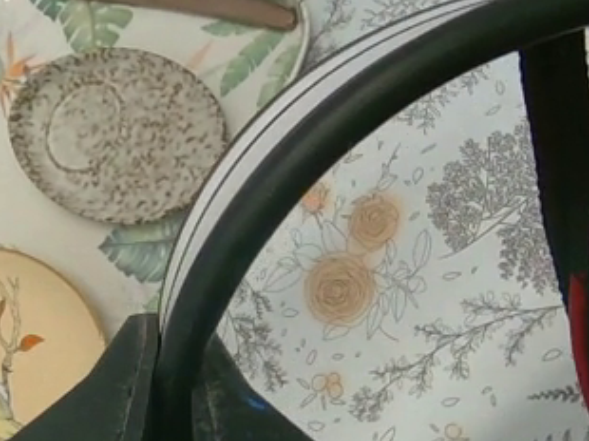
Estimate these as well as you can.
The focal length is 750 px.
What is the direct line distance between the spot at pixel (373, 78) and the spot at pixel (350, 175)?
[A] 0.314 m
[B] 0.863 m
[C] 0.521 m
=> A
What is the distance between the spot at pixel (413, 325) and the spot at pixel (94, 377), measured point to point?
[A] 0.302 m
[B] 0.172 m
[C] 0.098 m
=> A
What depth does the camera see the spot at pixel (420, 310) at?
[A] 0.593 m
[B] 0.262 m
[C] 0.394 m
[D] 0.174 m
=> C
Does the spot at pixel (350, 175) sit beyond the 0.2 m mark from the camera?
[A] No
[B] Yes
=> B
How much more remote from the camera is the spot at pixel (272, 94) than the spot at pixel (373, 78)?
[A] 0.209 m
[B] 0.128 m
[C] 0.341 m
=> C
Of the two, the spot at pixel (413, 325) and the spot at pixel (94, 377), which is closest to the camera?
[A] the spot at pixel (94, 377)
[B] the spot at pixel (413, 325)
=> A
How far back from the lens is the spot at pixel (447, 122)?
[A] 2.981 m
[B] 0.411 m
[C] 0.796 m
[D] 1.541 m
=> B
